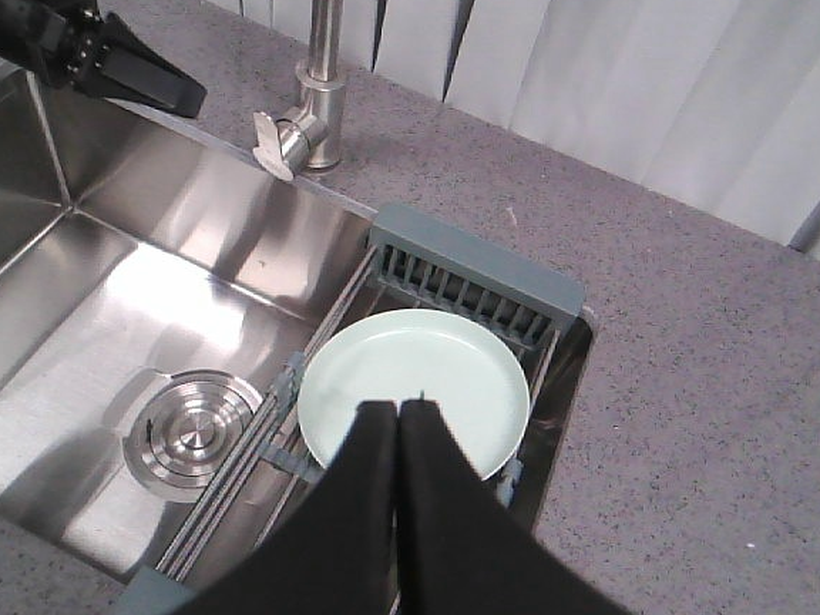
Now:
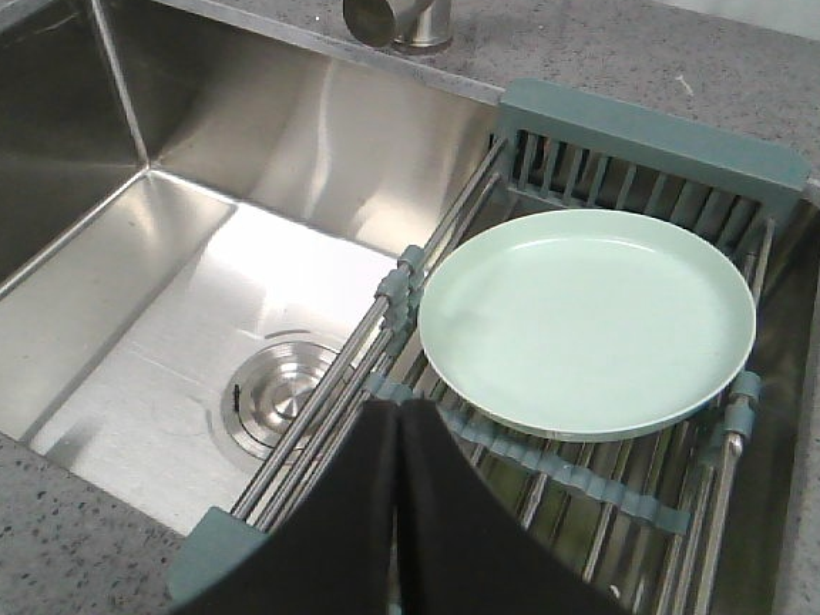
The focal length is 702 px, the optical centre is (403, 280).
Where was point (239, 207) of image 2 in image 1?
[153, 252]
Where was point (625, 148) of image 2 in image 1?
[461, 270]
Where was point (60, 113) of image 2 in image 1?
out of view
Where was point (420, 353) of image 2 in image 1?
[296, 426]
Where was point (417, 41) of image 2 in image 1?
[313, 163]
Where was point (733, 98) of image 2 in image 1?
[545, 230]
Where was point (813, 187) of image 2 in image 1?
[586, 312]
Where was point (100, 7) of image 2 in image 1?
[35, 87]
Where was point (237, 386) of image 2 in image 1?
[149, 420]
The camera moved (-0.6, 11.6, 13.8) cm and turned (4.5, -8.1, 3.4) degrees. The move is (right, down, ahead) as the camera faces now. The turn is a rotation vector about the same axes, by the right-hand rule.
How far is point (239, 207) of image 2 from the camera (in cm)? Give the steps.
In image 1: (153, 252)
Lens distortion: small
Without the rotation = (153, 252) rotated by (-4.5, 8.1, -3.4) degrees = (260, 319)
Parallax in y = 319 − 207 = 112 px
Pixels from centre = 319 − 280 = 39 px
Depth = (focal length × move down − pixels from centre × move ahead) / parallax = (702 × 11.6 − 39 × 13.8) / 112 = (8143.2 − 538.2) / 112 = 7605 / 112 = 67.9 cm
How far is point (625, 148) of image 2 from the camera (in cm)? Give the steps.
In image 1: (461, 270)
Lens distortion: small
Without the rotation = (461, 270) rotated by (-4.5, 8.1, -3.4) degrees = (564, 319)
Parallax in y = 319 − 148 = 171 px
Pixels from centre = 319 − 280 = 39 px
Depth = (focal length × move down − pixels from centre × move ahead) / parallax = (702 × 11.6 − 39 × 13.8) / 171 = (8143.2 − 538.2) / 171 = 7605 / 171 = 44.5 cm
